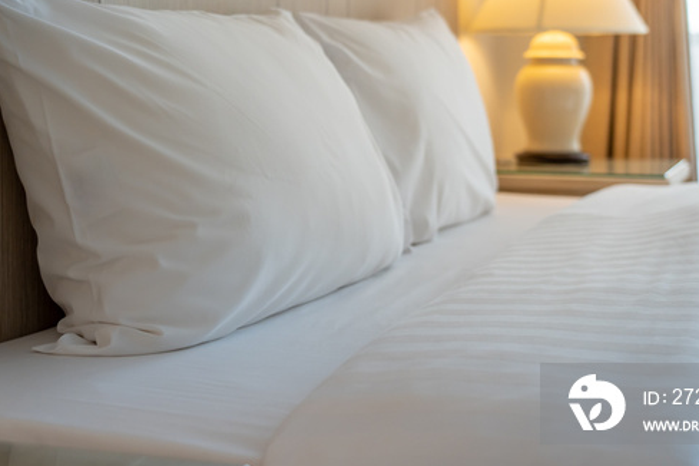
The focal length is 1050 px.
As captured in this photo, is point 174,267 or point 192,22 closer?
point 174,267

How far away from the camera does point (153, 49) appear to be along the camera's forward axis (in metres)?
1.18

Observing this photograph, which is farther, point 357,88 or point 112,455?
point 357,88

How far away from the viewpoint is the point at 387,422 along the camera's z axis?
79 centimetres

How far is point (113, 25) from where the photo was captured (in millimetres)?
1181

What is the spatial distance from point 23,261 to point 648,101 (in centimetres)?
277

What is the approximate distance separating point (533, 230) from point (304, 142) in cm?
47

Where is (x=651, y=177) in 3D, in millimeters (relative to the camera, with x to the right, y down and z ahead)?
(761, -142, 2665)

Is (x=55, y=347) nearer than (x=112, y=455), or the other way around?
(x=112, y=455)

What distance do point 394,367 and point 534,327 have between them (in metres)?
0.17

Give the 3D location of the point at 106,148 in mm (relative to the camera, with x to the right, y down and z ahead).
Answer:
(-259, -90, 1105)

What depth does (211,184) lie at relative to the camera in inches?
44.6

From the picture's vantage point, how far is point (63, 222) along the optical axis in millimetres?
1122

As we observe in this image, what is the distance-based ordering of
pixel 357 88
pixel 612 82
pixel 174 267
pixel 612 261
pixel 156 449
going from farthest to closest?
pixel 612 82, pixel 357 88, pixel 612 261, pixel 174 267, pixel 156 449

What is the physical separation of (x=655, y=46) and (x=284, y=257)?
2686mm

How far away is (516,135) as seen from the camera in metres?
3.73

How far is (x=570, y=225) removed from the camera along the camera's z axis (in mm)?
1612

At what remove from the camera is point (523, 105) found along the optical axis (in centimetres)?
307

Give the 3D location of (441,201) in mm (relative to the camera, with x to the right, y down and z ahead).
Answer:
(167, -57, 1901)

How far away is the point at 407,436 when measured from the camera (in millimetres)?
776

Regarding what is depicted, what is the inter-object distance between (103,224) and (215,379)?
0.23 meters

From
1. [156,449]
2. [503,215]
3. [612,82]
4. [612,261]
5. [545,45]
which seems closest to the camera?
[156,449]

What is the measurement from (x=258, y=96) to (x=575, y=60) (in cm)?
213
